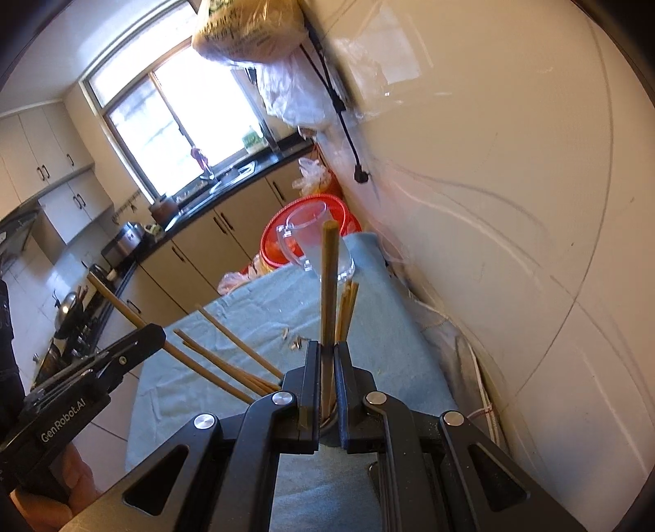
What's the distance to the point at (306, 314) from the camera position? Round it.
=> roughly 19 inches
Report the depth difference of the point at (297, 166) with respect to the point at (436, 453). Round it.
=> roughly 50 inches
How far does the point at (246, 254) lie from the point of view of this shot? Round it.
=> roughly 64 inches
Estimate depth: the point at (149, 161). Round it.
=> roughly 63 inches
